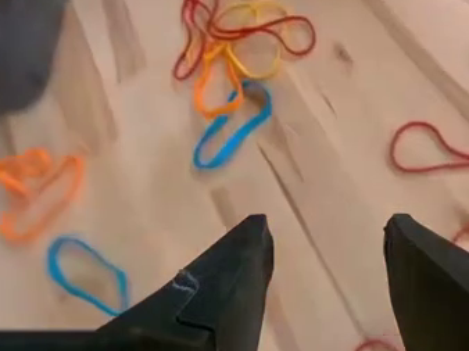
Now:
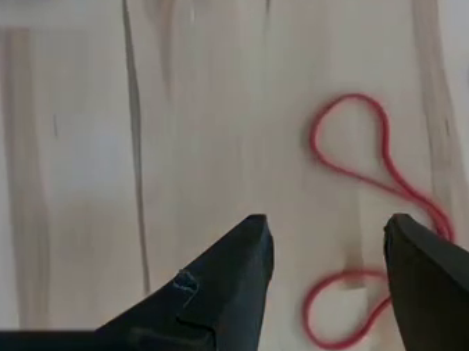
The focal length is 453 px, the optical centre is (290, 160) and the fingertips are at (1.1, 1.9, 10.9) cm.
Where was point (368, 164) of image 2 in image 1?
[439, 157]
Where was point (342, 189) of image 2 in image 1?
[430, 180]
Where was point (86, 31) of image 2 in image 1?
[249, 173]
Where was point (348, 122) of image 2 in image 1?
[411, 142]
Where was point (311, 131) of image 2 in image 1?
[392, 158]
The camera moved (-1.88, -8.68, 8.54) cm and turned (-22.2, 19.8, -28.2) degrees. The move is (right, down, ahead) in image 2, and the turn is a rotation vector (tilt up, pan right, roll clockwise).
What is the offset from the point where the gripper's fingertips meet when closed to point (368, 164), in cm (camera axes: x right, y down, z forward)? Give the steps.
Match in image 1: (439, 157)
Lens distortion: small
With the camera's turn undone = (439, 157) rotated by (22.2, -19.8, 28.2) degrees = (313, 18)
Parallax in y = 18 - 164 = -146 px
Pixels from centre = 18 - 160 = -142 px
Depth = (focal length × move down - pixels from centre × move ahead) / parallax = (453 × (-8.68) - (-142) × 8.54) / (-146) = (-3932.04 - (-1212.68)) / (-146) = -2719.36 / (-146) = 18.6 cm
Right of the camera = (x - centre x) × depth / focal length = (368 - 290) × 18.6 / 453 = 3.2 cm
Down from the camera = (y - centre y) × depth / focal length = (164 - 160) × 18.6 / 453 = 0.2 cm
From the fingertips = (right, down, depth) - fingertips = (3.2, 0.2, 18.6) - (1.1, 1.9, 10.9) = (2.1, -1.7, 7.7) cm
Would the fingertips close on that exact spot? no
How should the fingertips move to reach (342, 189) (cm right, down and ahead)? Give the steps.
Match in image 1: (430, 180)
Lens distortion: small
With the camera's turn undone = (430, 180) rotated by (22.2, -19.8, 28.2) degrees = (293, 34)
Parallax in y = 34 - 189 = -155 px
Pixels from centre = 34 - 160 = -126 px
Depth = (focal length × move down - pixels from centre × move ahead) / parallax = (453 × (-8.68) - (-126) × 8.54) / (-155) = (-3932.04 - (-1076.04)) / (-155) = -2856 / (-155) = 18.4 cm
Right of the camera = (x - centre x) × depth / focal length = (342 - 290) × 18.4 / 453 = 2.1 cm
Down from the camera = (y - centre y) × depth / focal length = (189 - 160) × 18.4 / 453 = 1.2 cm
From the fingertips = (right, down, depth) - fingertips = (2.1, 1.2, 18.4) - (1.1, 1.9, 10.9) = (1.0, -0.7, 7.5) cm
Would the fingertips close on that exact spot? no
